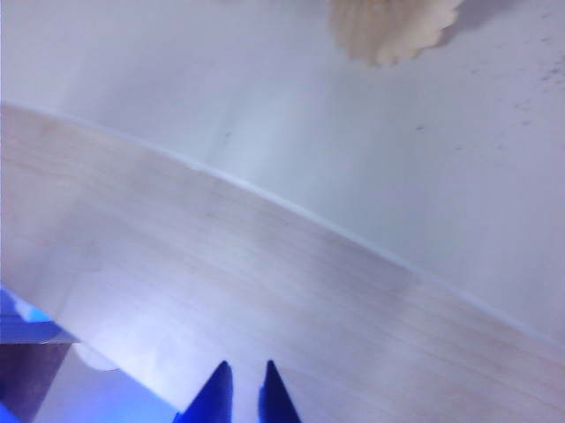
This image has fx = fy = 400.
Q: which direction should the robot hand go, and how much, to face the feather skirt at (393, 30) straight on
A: 6.2 cm to the right, then 5.1 cm up.
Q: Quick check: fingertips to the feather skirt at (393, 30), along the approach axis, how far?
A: 17.5 cm.
